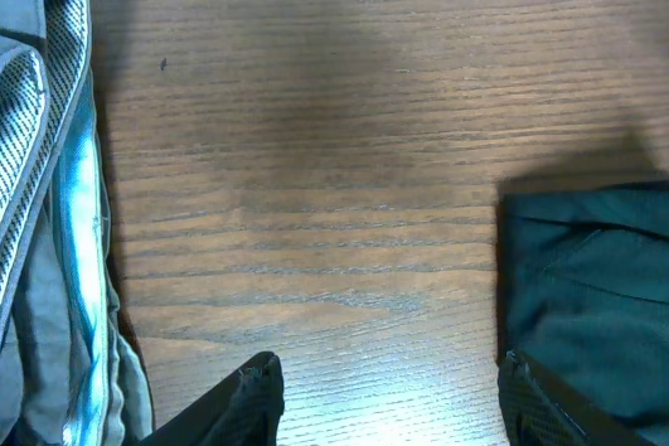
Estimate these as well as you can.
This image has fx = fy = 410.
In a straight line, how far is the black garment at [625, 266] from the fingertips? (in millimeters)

approx 203 millimeters

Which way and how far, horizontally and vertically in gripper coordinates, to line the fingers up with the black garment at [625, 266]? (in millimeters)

139 millimeters right / 55 millimeters down

